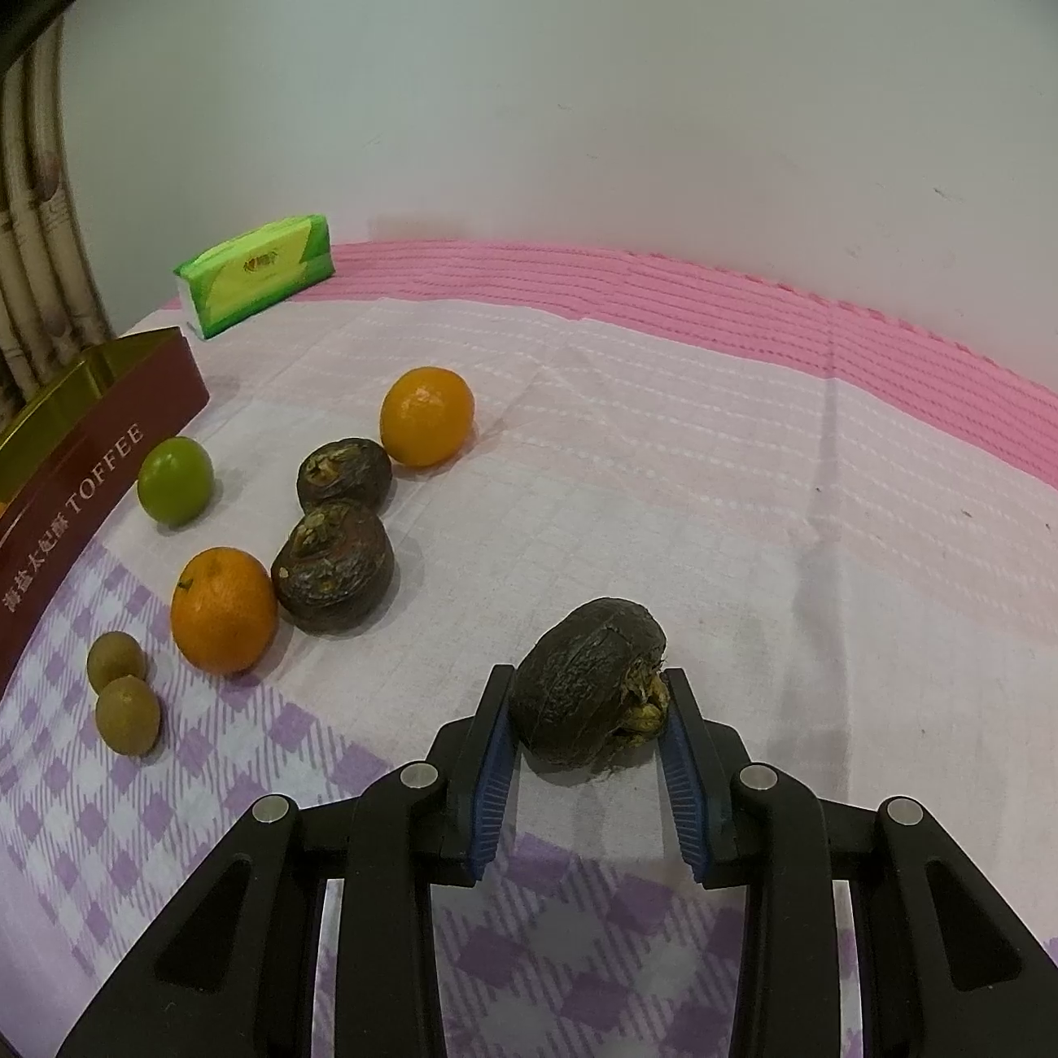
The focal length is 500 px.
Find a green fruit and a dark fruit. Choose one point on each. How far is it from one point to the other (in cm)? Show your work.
Green fruit: at (174, 483), depth ~ 15.0 cm
Dark fruit: at (590, 696), depth ~ 9.7 cm
Difference in the image plane ~ 17.5 cm
Depth difference = 15.0 - 9.7 = 5.3 cm
Distance = sqrt(difference in the image plane**2 + depth difference**2) = sqrt(17.5**2 + 5.3**2) = 18.3 cm
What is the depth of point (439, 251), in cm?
37.4
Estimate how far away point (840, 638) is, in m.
0.141
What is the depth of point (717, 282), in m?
0.325
